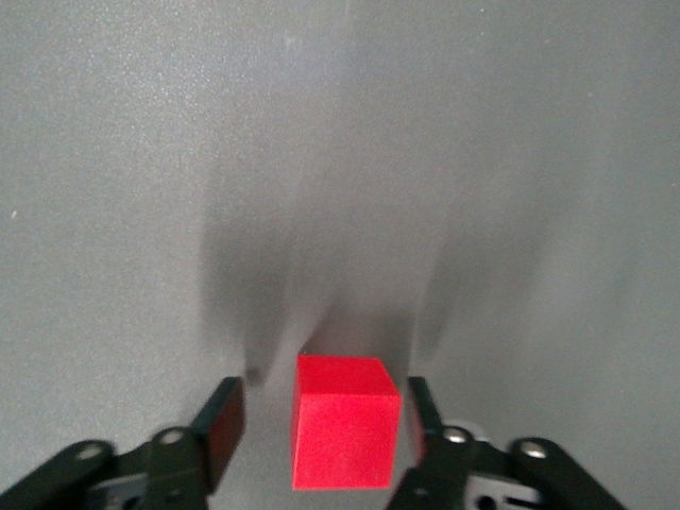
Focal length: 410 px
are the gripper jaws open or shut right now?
The jaws are open.
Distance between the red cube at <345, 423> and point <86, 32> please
15.7 cm
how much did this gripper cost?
Can't tell from the photo.
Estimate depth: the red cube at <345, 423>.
13.3 cm
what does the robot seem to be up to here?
It looks to be lining up to grasp or release a red cube.
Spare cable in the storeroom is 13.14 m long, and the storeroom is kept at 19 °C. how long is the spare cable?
13.14 m
